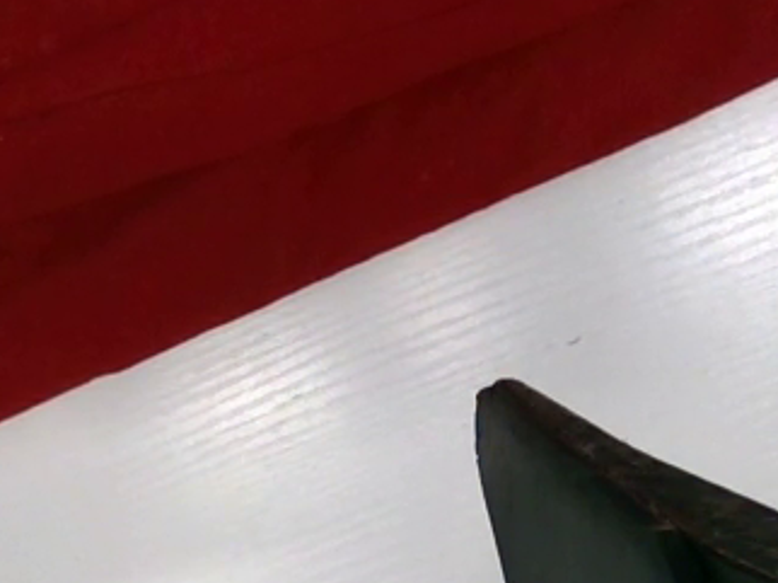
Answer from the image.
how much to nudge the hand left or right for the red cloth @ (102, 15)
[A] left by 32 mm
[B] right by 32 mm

[A] left by 32 mm

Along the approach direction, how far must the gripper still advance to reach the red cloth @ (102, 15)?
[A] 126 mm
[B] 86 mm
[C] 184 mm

[A] 126 mm

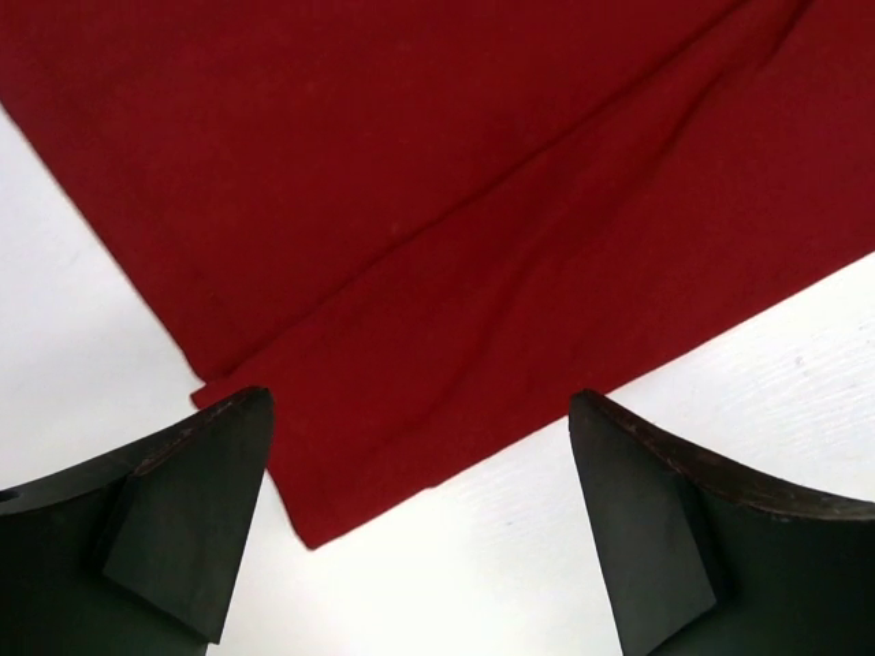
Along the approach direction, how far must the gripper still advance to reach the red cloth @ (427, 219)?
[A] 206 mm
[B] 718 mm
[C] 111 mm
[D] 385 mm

[C] 111 mm

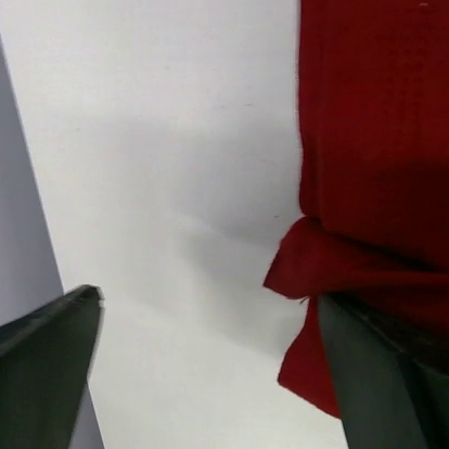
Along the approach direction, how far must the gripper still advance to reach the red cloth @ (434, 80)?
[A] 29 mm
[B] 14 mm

[B] 14 mm

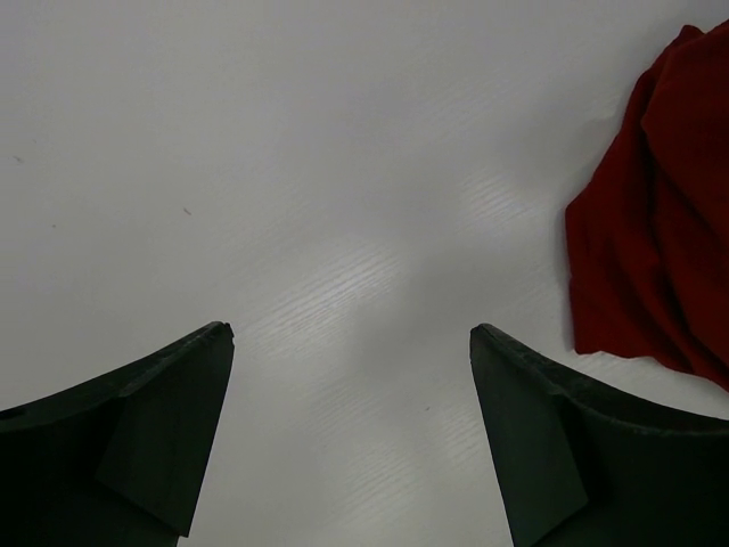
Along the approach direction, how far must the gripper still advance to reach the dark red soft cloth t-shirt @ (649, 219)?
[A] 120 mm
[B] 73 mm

[A] 120 mm

